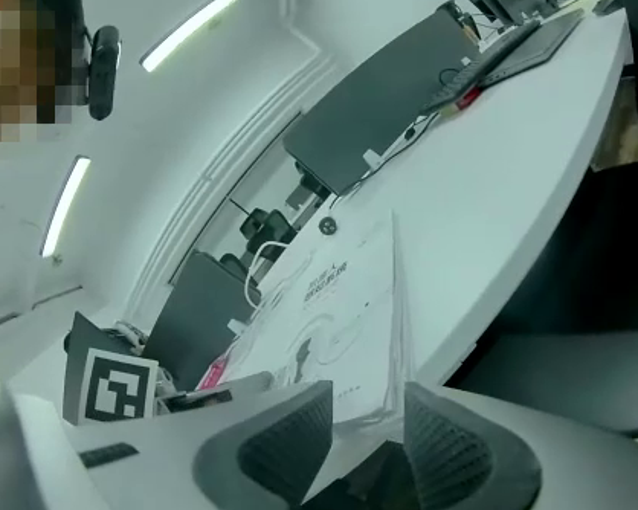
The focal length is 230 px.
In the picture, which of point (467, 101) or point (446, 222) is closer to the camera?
point (446, 222)

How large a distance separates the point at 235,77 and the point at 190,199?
5.873 feet

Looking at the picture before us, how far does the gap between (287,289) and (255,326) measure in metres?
0.15

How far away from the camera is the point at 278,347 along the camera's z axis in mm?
326

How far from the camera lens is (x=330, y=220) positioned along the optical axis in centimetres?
53.2

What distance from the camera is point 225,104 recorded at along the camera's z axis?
2870mm

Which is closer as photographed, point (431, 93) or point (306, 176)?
point (431, 93)

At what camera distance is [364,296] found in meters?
0.22

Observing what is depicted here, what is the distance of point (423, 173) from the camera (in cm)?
32.3

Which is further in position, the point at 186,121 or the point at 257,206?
the point at 257,206

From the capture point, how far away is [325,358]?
193 millimetres

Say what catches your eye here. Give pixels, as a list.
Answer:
- book (333, 321)

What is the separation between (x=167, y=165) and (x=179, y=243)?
1129 mm

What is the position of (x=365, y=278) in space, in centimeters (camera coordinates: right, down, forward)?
(4.9, 2.5, 24.2)

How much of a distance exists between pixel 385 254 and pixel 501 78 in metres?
0.44

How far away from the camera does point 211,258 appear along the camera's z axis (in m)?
0.67

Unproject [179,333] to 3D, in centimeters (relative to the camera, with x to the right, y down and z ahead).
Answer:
(-45.3, 24.1, 68.5)

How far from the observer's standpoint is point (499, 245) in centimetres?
12.3
